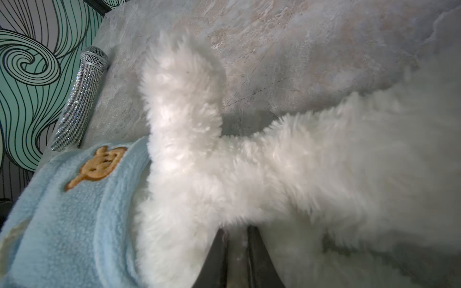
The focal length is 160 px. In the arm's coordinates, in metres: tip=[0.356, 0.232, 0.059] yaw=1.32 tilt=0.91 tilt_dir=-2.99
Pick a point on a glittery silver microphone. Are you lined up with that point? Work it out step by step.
Glittery silver microphone: at (80, 99)
Going straight down, the gripper lands at: (235, 234)
Offset right in the image ≈ -0.386 m
Offset up in the image ≈ 0.213 m
Image right, in the arm's axes = (cos(yaw), sin(yaw)) = (cos(1.32), sin(1.32)) = (0.248, 0.969)
Image up, in the arm's axes = (-sin(yaw), cos(yaw)) = (-0.969, 0.248)
Move = offset right × image right + offset up × image up = -0.386 × (0.248, 0.969) + 0.213 × (-0.969, 0.248) = (-0.302, -0.321) m
Target = tip + move = (0.356, 0.232) + (-0.302, -0.321) = (0.054, -0.089) m
Distance to move = √((-0.302)² + (-0.321)²) = 0.441 m
Lined up (within 0.02 m)? 0.441 ≥ 0.02, so no
